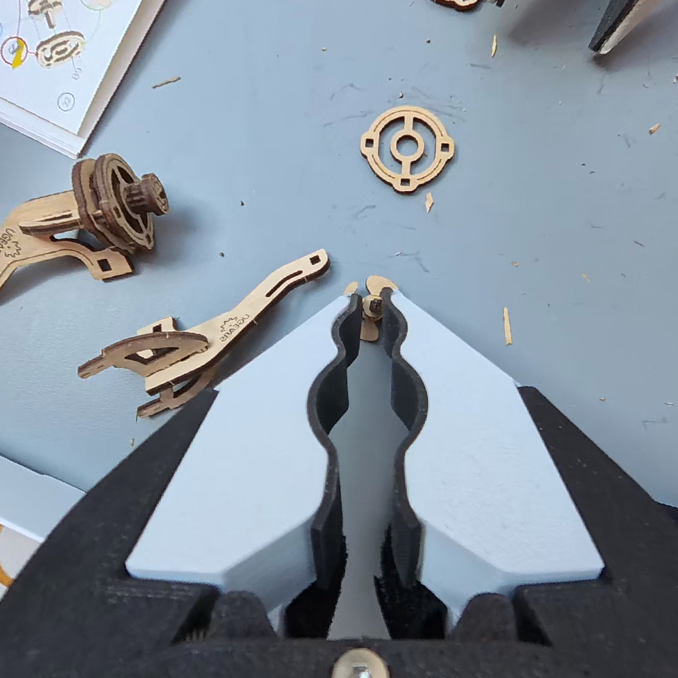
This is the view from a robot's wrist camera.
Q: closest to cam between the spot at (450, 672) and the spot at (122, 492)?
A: the spot at (450, 672)
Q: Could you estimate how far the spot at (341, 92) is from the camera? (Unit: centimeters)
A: 17.4 cm
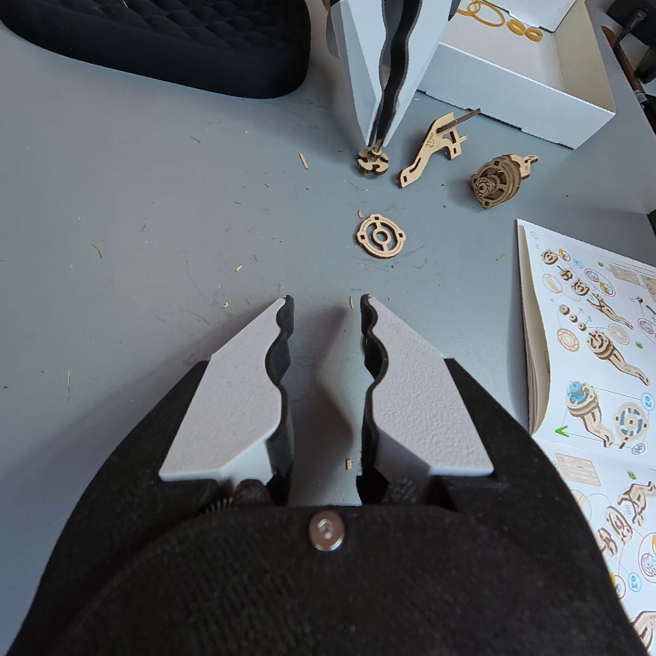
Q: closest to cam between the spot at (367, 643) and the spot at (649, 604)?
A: the spot at (367, 643)
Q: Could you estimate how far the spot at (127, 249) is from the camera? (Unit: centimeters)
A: 14.9 cm
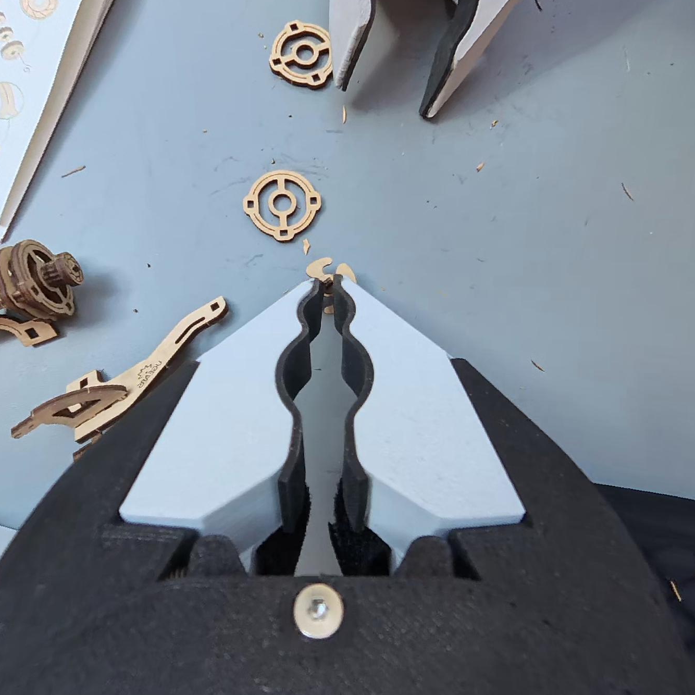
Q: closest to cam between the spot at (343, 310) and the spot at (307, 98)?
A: the spot at (343, 310)
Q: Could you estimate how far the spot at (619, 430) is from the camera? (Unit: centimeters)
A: 17.9 cm
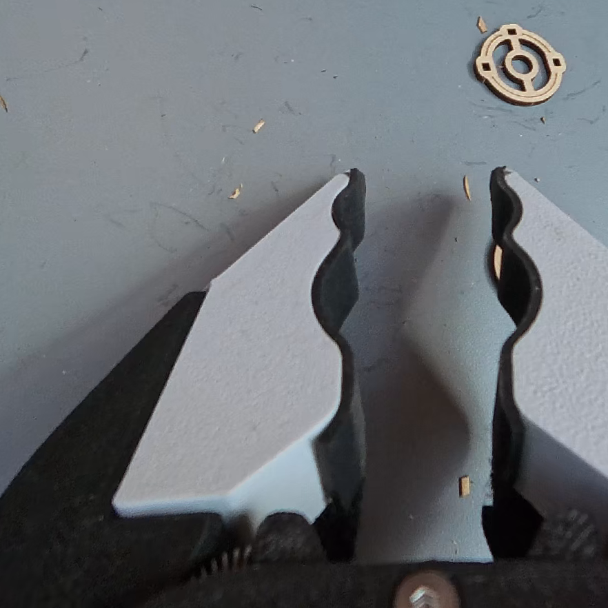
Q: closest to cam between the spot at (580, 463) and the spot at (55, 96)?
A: the spot at (580, 463)
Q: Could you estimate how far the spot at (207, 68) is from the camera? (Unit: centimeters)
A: 16.6 cm
